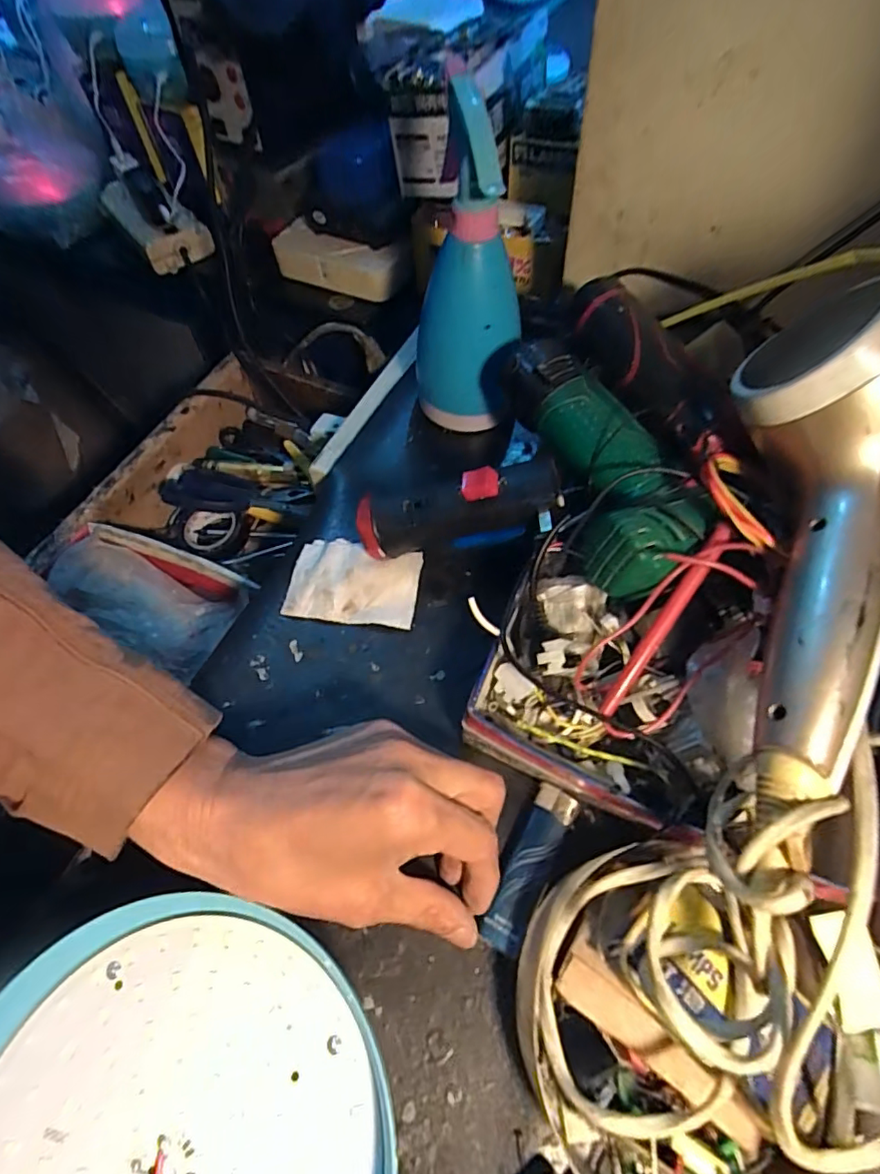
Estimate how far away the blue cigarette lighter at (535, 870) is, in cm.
28.5
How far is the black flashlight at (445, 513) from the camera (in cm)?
35.4
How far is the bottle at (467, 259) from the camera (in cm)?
38.7
